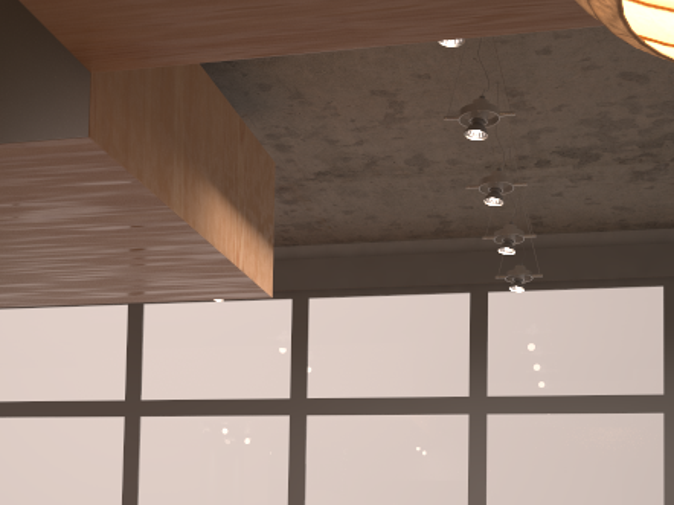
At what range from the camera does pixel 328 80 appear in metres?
5.44

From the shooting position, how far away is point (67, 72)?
3.65 metres

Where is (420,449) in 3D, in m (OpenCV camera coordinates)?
(0.47, 1.11, 7.66)

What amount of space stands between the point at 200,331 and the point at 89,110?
4.52 meters

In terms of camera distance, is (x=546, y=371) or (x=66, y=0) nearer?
(x=66, y=0)

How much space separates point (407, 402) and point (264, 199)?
2501mm

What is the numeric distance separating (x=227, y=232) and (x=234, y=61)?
69cm

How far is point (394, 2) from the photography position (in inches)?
128

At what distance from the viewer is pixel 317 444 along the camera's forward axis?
25.5ft

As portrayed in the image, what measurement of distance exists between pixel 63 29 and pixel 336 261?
4.69 meters

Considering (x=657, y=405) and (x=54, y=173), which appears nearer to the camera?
(x=54, y=173)

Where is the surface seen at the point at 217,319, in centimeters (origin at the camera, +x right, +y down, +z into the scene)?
(-71, 39, 805)

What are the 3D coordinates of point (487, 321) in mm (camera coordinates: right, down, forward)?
(834, 392, 7750)

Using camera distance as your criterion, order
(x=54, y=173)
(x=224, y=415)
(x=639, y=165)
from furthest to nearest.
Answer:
(x=224, y=415) > (x=639, y=165) > (x=54, y=173)

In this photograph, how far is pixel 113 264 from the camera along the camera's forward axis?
16.6 ft

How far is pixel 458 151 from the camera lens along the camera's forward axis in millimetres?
6345

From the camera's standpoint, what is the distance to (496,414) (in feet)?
25.0

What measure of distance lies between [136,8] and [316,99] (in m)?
2.45

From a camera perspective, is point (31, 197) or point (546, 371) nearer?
point (31, 197)

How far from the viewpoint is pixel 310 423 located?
7.80 m

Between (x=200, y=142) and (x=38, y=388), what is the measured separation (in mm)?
3943

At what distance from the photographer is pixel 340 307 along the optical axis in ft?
26.0

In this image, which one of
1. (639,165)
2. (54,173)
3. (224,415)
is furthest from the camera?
(224,415)
